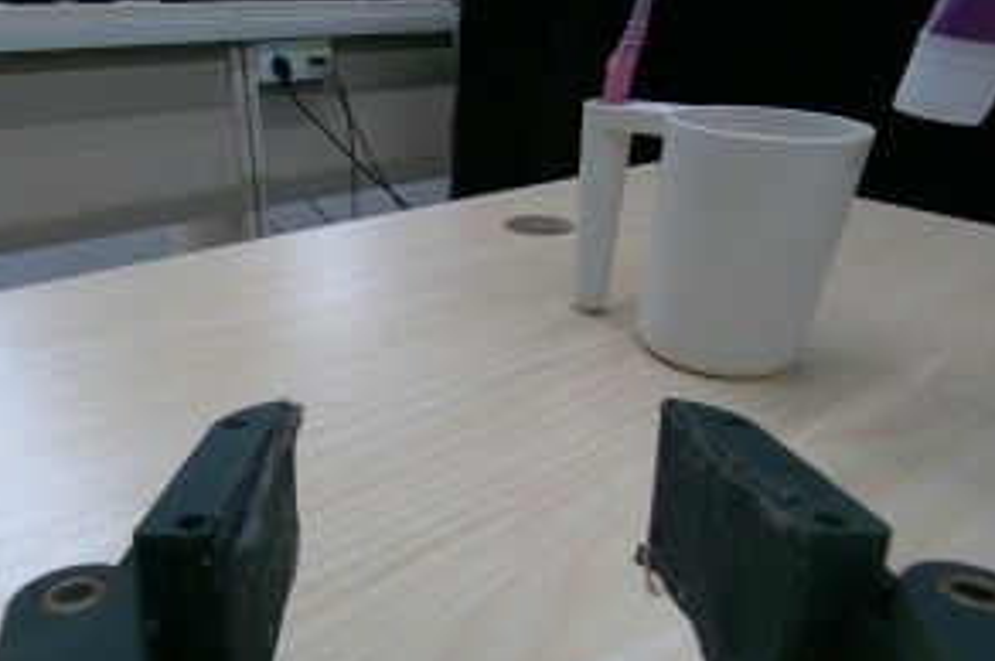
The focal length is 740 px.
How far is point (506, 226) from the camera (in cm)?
49.6
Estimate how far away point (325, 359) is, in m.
0.326
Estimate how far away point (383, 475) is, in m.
0.252
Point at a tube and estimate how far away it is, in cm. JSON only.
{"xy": [979, 32], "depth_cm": 22.5}
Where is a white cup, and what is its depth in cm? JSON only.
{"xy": [761, 165], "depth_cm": 26.1}
